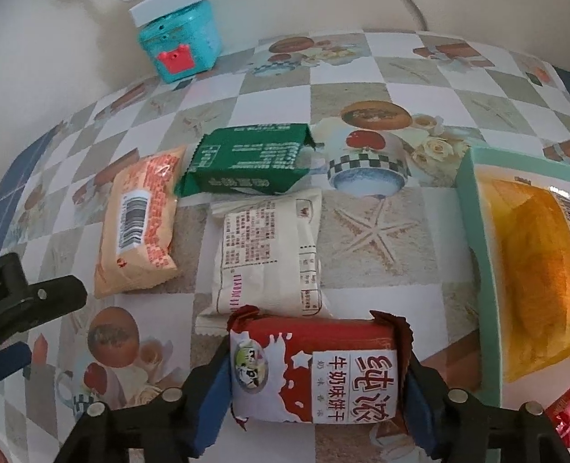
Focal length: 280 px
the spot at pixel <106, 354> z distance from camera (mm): 142
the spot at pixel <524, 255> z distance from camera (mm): 98
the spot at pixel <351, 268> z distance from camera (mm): 139
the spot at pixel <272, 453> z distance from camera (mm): 100
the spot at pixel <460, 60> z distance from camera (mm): 228
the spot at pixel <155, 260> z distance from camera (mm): 137
